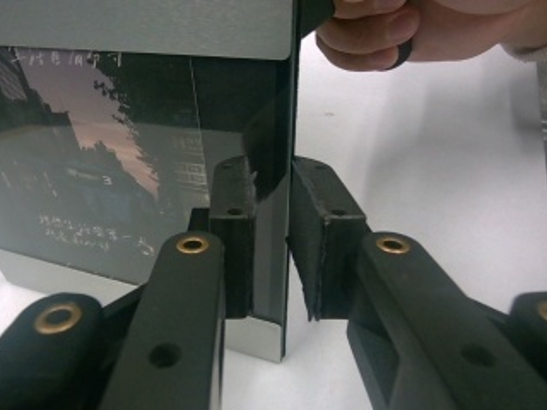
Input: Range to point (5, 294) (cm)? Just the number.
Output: 19.1
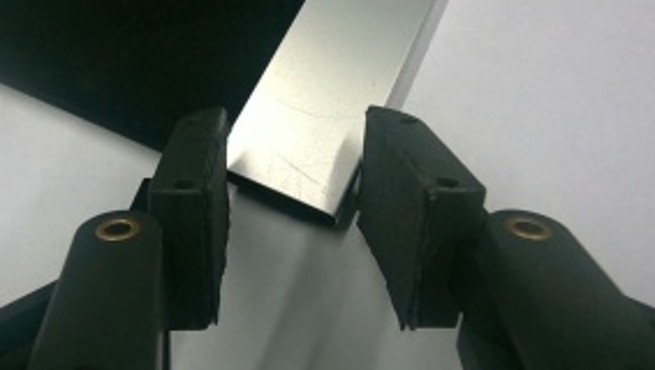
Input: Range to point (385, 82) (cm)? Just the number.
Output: 12.3
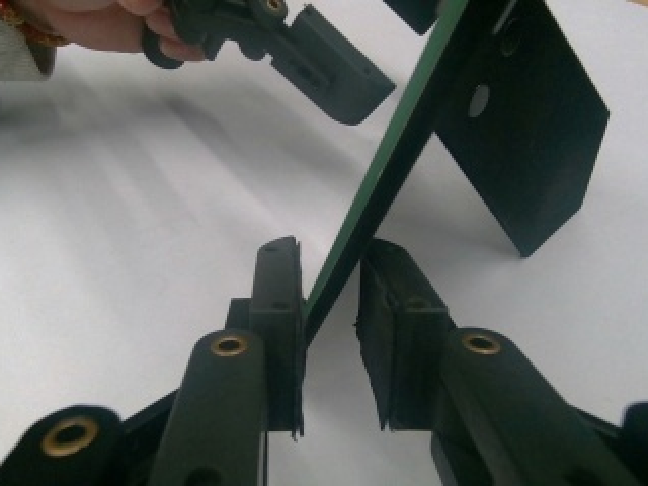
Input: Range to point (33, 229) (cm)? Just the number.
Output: 18.7
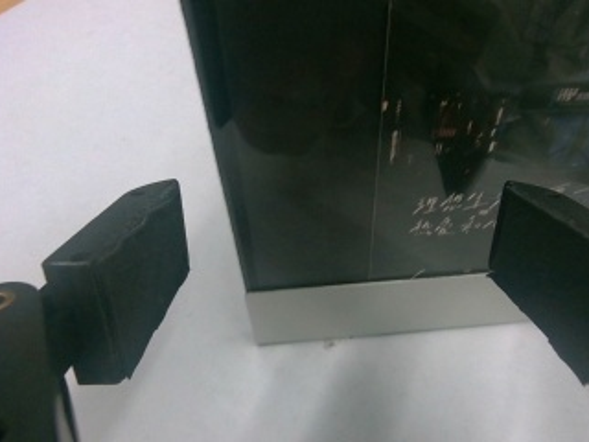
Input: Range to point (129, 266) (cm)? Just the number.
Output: 7.6
